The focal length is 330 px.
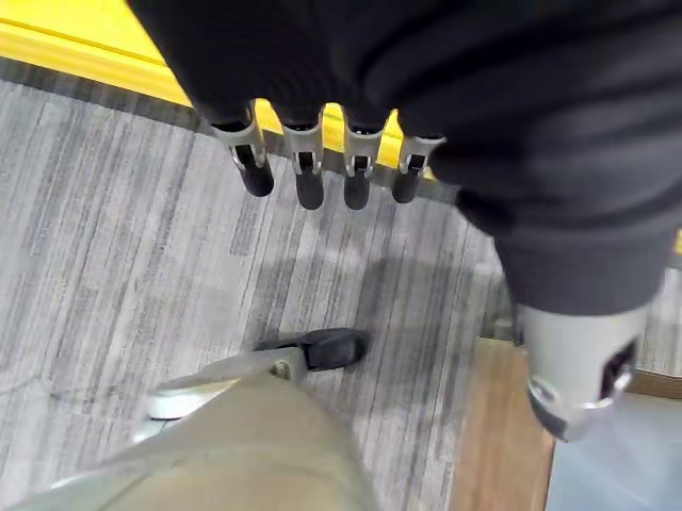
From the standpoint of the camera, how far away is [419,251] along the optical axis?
24.52 inches

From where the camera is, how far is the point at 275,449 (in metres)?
0.149

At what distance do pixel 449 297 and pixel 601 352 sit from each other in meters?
0.560

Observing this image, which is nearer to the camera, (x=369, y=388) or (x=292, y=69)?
(x=292, y=69)

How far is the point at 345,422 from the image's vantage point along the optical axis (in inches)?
23.45

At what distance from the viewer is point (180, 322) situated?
1.873ft

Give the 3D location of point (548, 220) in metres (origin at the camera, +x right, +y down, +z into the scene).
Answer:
(0.037, -0.010, 0.063)

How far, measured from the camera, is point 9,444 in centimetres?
52.9

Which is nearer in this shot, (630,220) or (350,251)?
(630,220)

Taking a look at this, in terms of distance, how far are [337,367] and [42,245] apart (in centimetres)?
53.2

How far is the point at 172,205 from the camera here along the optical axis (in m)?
0.576

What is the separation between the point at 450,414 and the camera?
61.2 cm

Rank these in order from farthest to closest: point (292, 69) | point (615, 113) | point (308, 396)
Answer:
1. point (308, 396)
2. point (292, 69)
3. point (615, 113)

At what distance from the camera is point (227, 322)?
1.901 feet

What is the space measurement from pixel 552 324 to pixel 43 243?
729 mm

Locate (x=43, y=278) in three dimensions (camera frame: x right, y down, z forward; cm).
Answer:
(-50.5, 0.5, 54.7)

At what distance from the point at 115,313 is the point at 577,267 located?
0.663 metres

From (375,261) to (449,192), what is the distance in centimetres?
19.3

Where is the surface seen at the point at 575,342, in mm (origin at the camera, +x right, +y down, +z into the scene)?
(55, 16, 80)

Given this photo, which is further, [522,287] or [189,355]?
[189,355]

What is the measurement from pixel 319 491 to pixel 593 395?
0.100 m

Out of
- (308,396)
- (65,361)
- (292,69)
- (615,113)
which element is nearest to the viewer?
(615,113)

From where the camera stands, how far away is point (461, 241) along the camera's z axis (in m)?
0.631
